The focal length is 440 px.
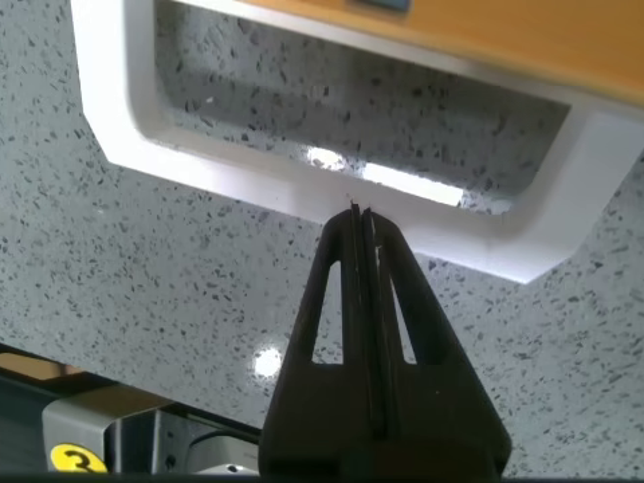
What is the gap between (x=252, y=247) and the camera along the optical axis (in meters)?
0.187

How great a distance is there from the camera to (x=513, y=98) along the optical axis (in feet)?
0.448

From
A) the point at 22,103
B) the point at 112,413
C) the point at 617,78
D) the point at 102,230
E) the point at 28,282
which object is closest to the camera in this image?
the point at 617,78

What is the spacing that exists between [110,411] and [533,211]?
0.334 metres

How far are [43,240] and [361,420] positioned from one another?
0.673ft

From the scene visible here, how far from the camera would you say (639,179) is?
140 mm

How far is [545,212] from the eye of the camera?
0.442 feet

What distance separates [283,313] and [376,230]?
0.331 ft

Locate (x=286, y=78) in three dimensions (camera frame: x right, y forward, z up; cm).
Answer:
(-1.2, 14.9, 5.5)

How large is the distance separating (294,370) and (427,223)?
0.269ft

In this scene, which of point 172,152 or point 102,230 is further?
point 102,230

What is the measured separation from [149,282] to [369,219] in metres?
0.136

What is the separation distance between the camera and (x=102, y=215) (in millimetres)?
196

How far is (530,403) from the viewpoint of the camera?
19.7cm

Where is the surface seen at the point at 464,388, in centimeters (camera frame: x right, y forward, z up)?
(2.3, 7.0, -2.4)

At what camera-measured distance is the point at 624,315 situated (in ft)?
0.542

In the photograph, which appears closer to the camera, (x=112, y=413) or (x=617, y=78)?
(x=617, y=78)

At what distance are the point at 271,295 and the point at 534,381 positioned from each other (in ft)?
0.404

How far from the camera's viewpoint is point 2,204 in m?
0.206

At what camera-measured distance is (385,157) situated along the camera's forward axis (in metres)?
0.155

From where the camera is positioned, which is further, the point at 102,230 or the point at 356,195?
the point at 102,230

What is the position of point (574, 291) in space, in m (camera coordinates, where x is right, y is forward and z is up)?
(0.097, 0.165, -0.019)

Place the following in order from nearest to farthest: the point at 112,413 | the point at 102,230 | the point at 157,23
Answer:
the point at 157,23 → the point at 102,230 → the point at 112,413
